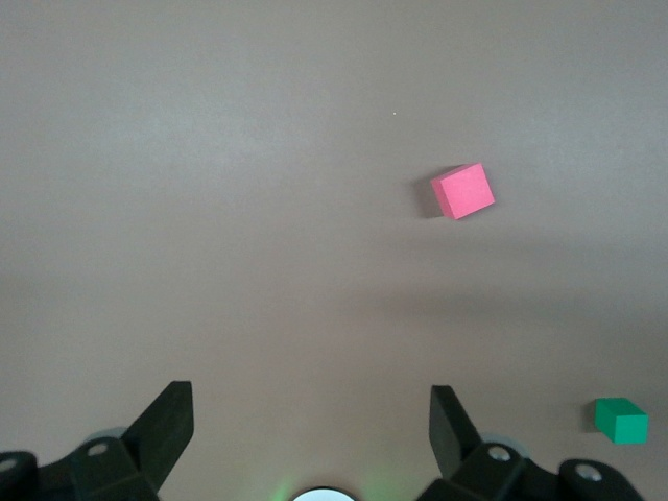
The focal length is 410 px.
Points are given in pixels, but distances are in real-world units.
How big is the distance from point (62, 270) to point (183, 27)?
1.364 feet

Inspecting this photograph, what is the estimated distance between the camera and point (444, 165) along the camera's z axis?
603mm

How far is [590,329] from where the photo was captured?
2.130 feet

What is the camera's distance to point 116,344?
2.157 ft

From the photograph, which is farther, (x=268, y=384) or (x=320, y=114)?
(x=268, y=384)

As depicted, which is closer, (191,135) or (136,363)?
(191,135)

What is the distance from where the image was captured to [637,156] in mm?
599

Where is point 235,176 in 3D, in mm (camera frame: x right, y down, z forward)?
(-153, -117, 608)

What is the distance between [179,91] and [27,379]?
537mm

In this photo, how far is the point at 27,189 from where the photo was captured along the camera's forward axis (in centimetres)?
61.2

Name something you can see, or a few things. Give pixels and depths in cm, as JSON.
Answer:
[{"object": "red foam cube", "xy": [463, 191], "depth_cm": 55.5}, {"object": "brown table cover", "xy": [262, 209], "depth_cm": 61.6}, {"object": "green foam cube", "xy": [621, 420], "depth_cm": 62.3}]

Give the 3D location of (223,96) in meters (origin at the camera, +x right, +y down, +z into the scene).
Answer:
(-0.165, -0.231, 0.587)

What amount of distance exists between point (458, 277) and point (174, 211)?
451 millimetres

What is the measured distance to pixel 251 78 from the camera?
582 millimetres

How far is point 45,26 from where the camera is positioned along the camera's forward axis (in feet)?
1.871

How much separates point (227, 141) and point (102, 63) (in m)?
0.207

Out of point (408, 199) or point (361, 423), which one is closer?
point (408, 199)

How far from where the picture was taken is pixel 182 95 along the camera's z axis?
587 millimetres
